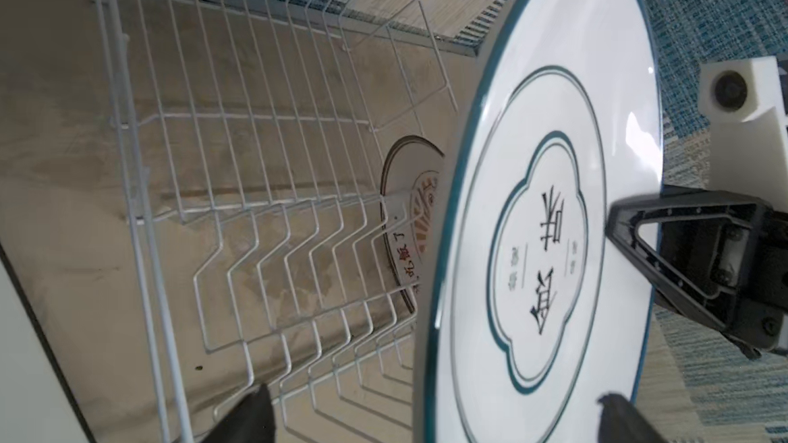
> Would a 20 centimeters advance of the TCP along its approach vector fall short of the plate at <548, 261>?
nope
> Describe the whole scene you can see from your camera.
A white plate with a teal rim and dark writing in its centre is gripped by a black jaw on the right, attached to a white arm. Beside it is a white wire rack on a brownish surface, with another round, dark-rimmed plate partly hidden behind the first. A blue and beige woven-looking area shows on the right, and dark blurry fingertips poke in at the bottom edge.
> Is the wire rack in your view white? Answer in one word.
Yes
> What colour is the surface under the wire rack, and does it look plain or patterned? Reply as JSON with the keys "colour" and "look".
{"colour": "brownish beige", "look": "mostly plain"}
